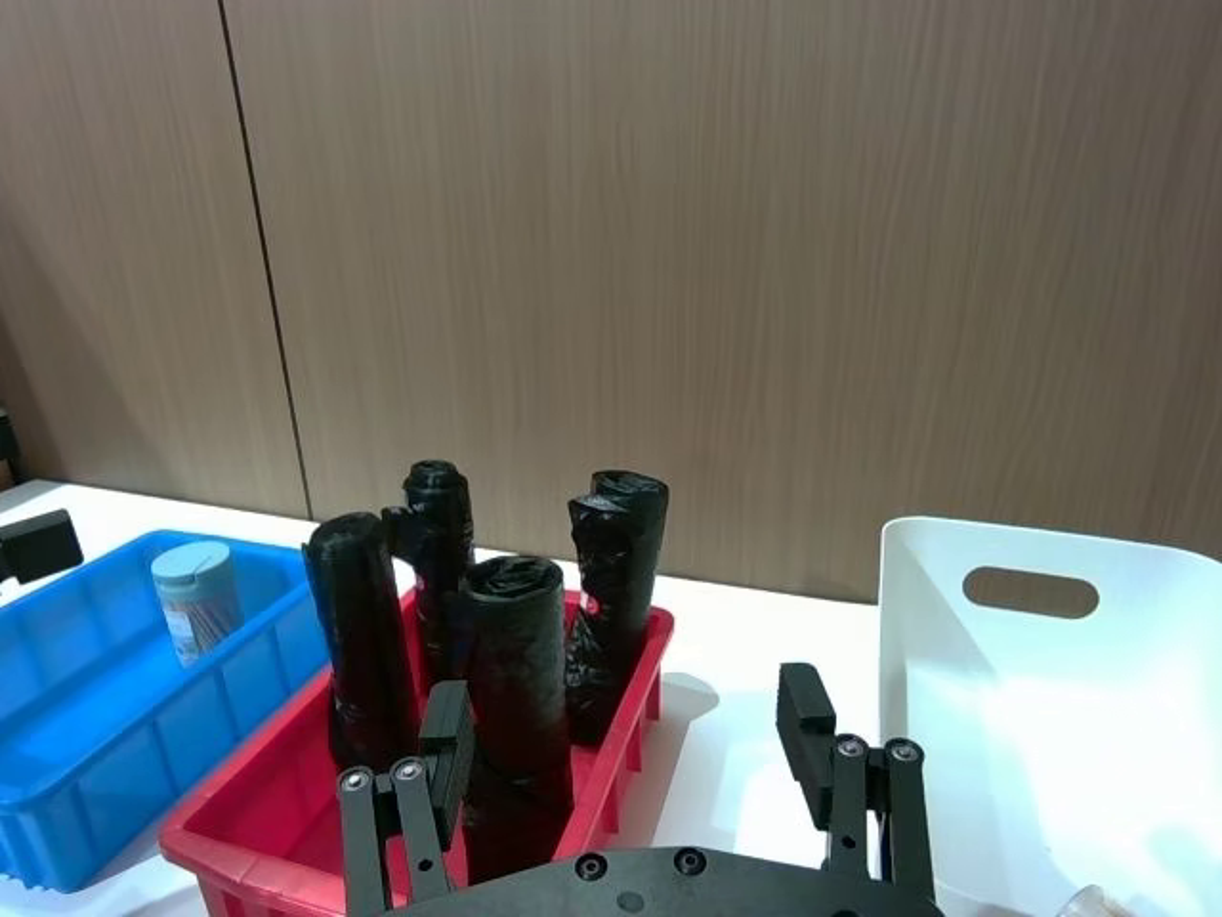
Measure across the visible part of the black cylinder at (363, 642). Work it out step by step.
Actual size ≈ 3.8 cm
Endpoints: (328, 647), (404, 637)
Size in the image = √((404 - 328)² + (647 - 637)²) = 77 px
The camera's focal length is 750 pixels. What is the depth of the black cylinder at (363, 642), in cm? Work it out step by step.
Distance = focal length × actual size / size in the image = 750 × 3.8 / 77 = 37.0 cm
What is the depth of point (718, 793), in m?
0.43
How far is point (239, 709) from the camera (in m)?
0.46
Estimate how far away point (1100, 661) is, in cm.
48.4
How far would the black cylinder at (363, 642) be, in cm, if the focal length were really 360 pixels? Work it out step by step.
Distance = focal length × actual size / size in the image = 360 × 3.8 / 77 = 17.8 cm
